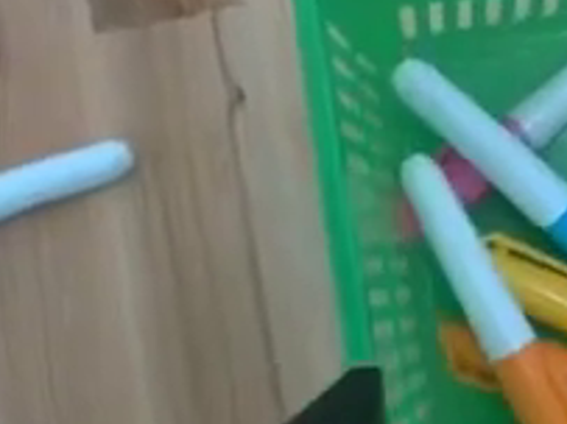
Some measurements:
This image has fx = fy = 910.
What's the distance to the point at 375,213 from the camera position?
The range from the camera to the point at 375,213 is 0.199 meters.
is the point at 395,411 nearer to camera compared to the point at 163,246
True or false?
True.
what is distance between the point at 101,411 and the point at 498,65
Taking depth into account, the point at 101,411 and the point at 498,65 are 0.136 meters apart.
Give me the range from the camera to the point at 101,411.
The estimated depth of the point at 101,411 from the camera is 0.244 meters.
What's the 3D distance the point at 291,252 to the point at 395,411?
The distance of the point at 291,252 from the point at 395,411 is about 0.064 meters.
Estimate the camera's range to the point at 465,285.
The point at 465,285 appears at a camera distance of 0.208 meters.
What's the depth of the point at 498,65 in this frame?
The camera is separated from the point at 498,65 by 0.230 meters.
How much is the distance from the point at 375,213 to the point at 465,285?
The actual distance between the point at 375,213 and the point at 465,285 is close to 0.029 meters.
